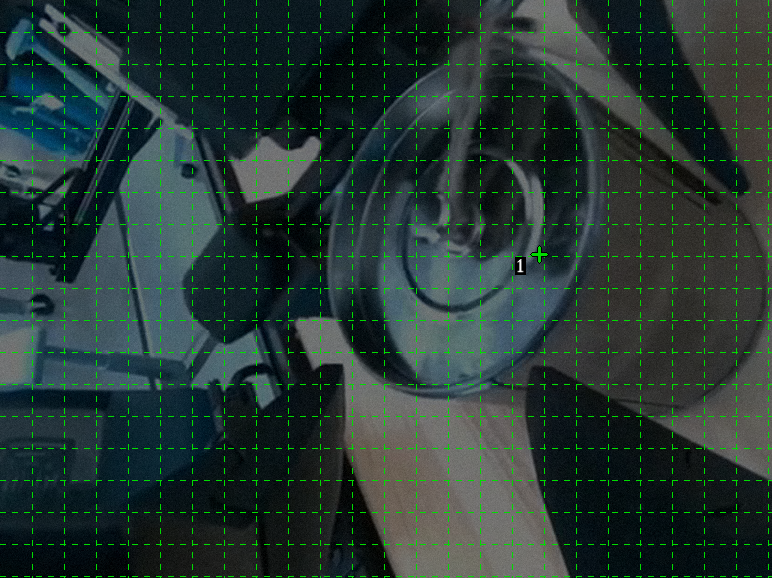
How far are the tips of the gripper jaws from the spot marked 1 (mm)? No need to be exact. about 35 millimetres
